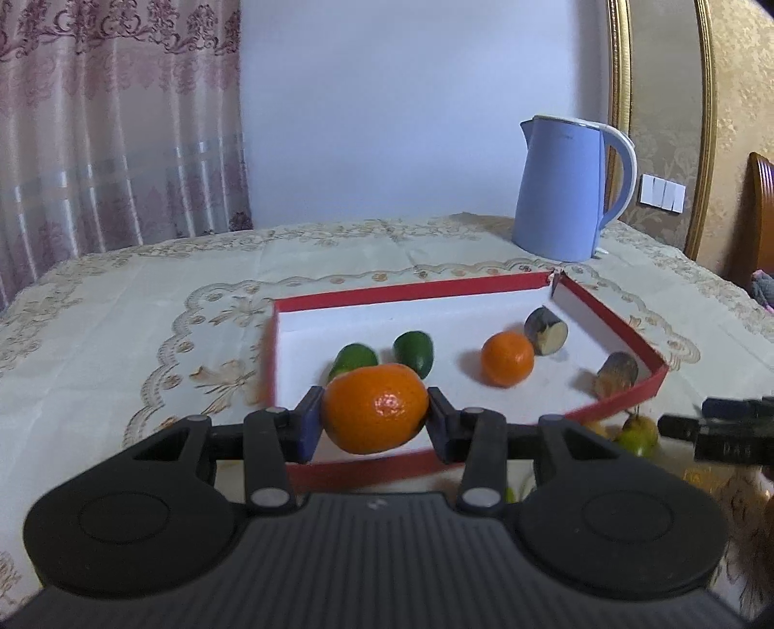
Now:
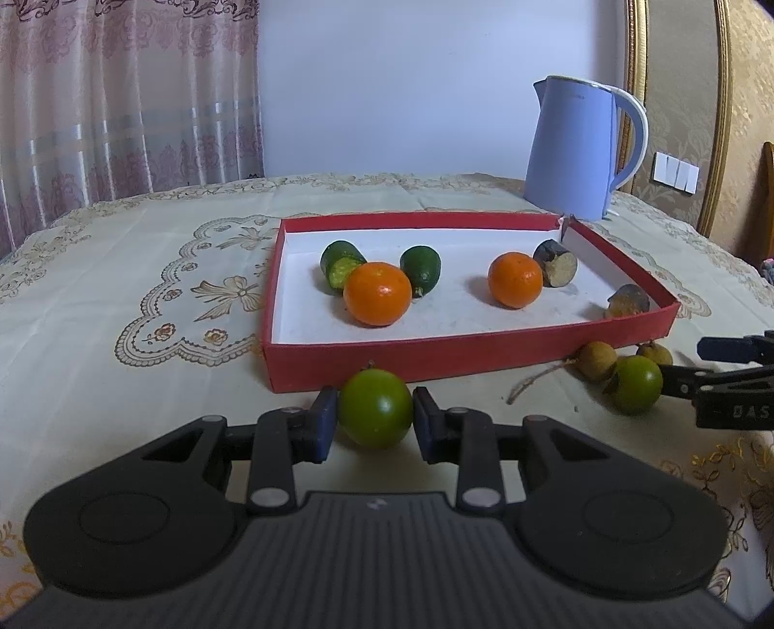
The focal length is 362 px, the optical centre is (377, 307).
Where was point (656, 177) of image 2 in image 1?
[643, 199]
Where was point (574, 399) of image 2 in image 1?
hidden
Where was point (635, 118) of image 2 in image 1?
[623, 154]
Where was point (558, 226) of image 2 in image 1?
[548, 283]
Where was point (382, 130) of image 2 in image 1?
[367, 165]
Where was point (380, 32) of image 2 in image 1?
[362, 64]
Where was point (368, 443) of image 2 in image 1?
hidden
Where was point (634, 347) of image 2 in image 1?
[625, 414]
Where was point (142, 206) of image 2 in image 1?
[132, 264]
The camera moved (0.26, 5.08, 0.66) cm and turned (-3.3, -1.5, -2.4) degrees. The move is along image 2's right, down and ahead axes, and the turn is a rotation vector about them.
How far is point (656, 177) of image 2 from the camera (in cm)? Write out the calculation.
In image 1: (643, 199)
Lens distortion: too large to triangulate
Estimated depth ≈ 78.0 cm
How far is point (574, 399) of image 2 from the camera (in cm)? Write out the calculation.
In image 1: hidden, so can't triangulate
Estimated depth ≈ 18.5 cm
